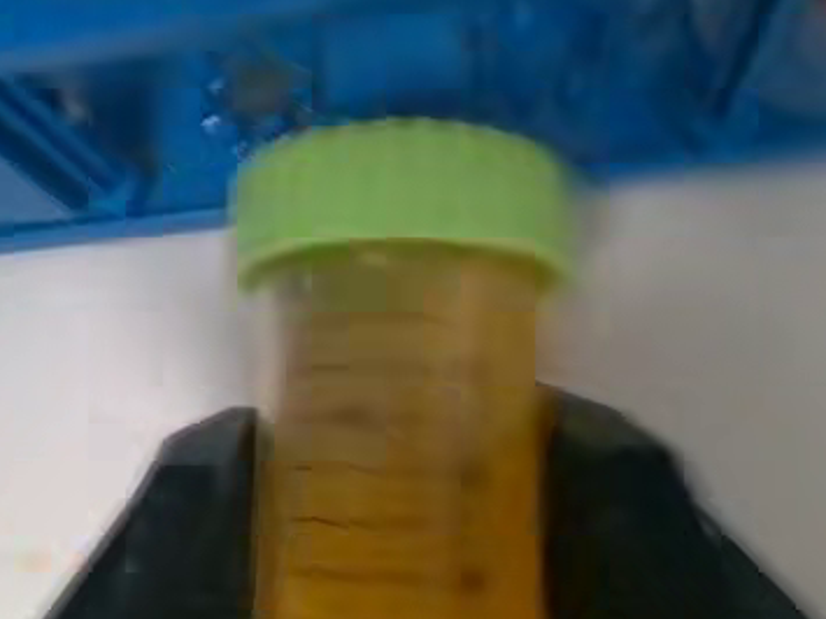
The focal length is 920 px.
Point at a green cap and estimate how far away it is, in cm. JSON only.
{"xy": [392, 180], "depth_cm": 8.4}
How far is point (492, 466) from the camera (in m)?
0.08
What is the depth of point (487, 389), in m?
0.08
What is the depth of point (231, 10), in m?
0.08
